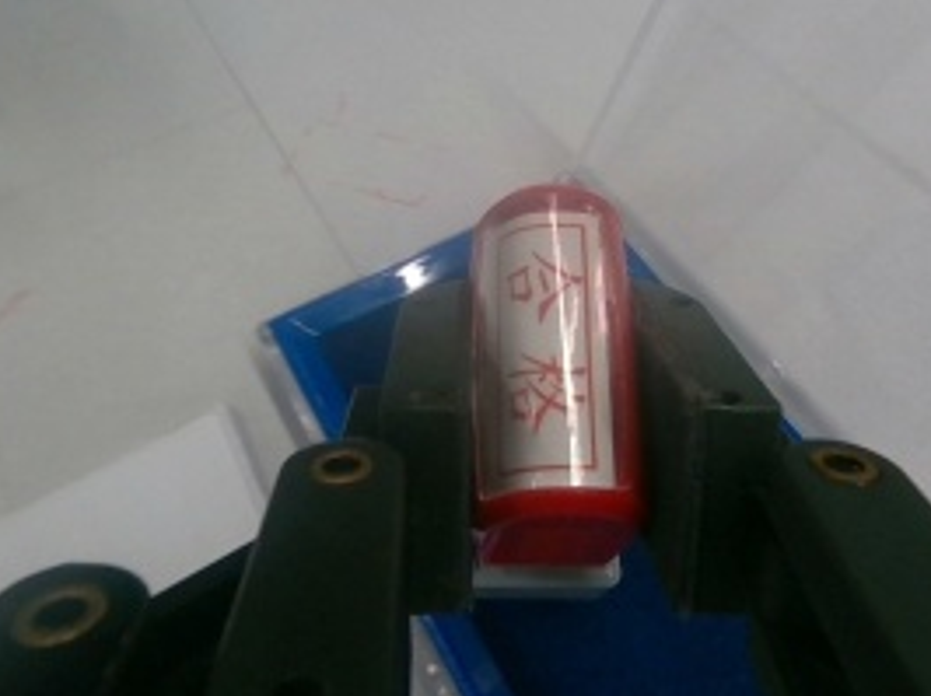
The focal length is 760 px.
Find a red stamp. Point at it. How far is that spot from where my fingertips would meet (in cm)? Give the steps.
Where the fingertips would meet: at (538, 347), depth: about 11.2 cm
Red stamp: at (554, 372), depth: about 8.3 cm
Ahead = object depth - fingertip depth = 8.3 - 11.2 = -2.9 cm
Right of the fingertips: about -0.1 cm
Down from the fingertips: about 0.1 cm
Straight-line distance = sqrt(ahead^2 + right^2 + down^2) = sqrt((-2.9)^2 + (-0.1)^2 + 0.1^2) = 2.9 cm
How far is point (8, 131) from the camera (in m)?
0.230
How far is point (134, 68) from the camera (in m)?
0.245
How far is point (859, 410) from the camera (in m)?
0.176
